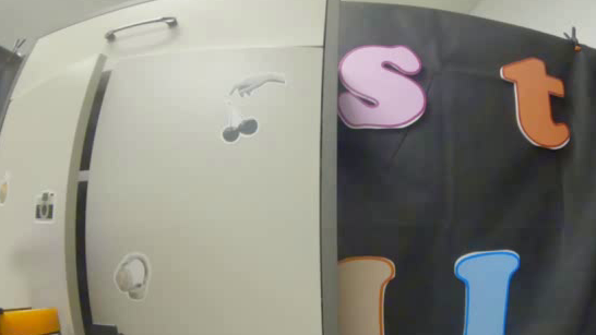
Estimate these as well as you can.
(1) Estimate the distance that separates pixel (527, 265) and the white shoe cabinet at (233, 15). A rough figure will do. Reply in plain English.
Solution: The real-world distance between pixel (527, 265) and the white shoe cabinet at (233, 15) is approximately 76 cm.
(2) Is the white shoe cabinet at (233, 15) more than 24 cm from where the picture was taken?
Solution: yep
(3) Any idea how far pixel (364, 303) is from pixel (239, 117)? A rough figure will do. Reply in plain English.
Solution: The direct distance between pixel (364, 303) and pixel (239, 117) works out to 47 cm.
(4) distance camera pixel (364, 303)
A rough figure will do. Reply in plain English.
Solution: Pixel (364, 303) appears at a camera distance of 62 cm.
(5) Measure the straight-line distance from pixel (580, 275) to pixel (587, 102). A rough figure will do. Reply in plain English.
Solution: The distance separating pixel (580, 275) and pixel (587, 102) is roughly 51 cm.
